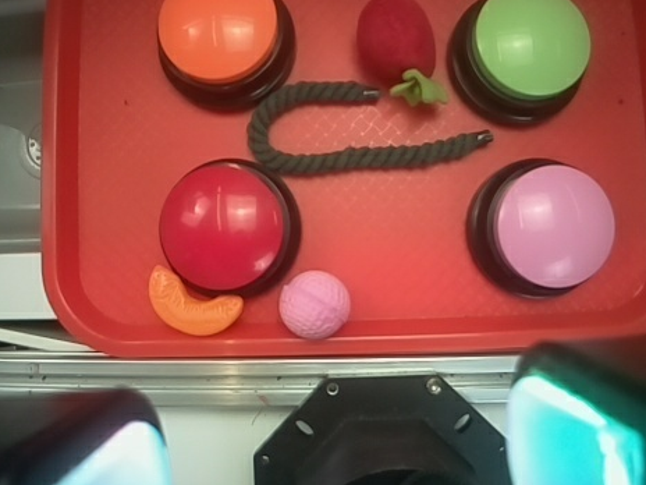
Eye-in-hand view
Point to the red tray. It may not be in the frame, in which case answer 'can't see it'.
<631, 120>
Please determine how far apart pixel <272, 464> and pixel <163, 96> are. Use millimetres.
237
What depth does the camera see pixel <432, 225> at? Use millimetres.
288
What's the as-the-crow-flies distance from pixel <121, 236> to the orange button at <216, 25>? Use millimetres. It may not be in the frame, in which case answer 'can't see it'.
142
